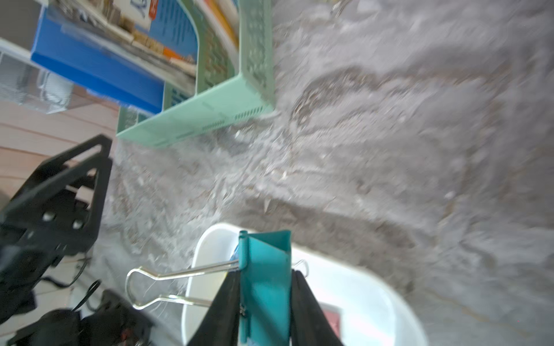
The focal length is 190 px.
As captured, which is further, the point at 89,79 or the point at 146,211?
the point at 146,211

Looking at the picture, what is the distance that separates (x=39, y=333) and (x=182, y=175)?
305mm

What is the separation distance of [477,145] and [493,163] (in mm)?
19

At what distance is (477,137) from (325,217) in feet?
0.550

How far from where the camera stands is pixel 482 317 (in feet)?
0.549

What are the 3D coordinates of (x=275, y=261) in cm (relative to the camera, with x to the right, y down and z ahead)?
(0.4, 3.5, 7.9)

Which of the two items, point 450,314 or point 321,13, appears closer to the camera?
point 450,314

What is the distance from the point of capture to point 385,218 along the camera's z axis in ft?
0.704

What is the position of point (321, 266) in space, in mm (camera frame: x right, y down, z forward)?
(68, 110, 237)

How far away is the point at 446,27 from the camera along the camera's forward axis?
218 millimetres

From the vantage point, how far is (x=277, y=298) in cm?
7.8

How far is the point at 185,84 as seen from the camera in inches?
12.71

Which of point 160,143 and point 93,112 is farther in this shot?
point 93,112

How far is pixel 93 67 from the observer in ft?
0.841

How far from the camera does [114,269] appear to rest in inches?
18.76

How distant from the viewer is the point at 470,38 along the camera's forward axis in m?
0.206

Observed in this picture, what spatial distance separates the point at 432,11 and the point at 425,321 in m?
0.315

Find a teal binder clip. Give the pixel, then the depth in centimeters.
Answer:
(265, 254), 8.0 centimeters
